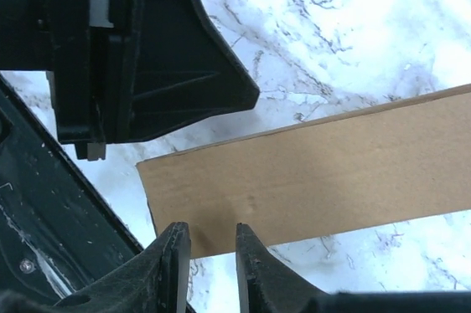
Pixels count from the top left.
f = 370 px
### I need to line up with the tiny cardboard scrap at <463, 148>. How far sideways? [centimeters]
Right by 10.2 centimeters

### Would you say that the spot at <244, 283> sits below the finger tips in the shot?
Yes

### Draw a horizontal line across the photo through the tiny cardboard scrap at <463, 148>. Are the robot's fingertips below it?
Yes

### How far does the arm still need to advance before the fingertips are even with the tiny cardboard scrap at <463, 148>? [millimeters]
23 millimeters

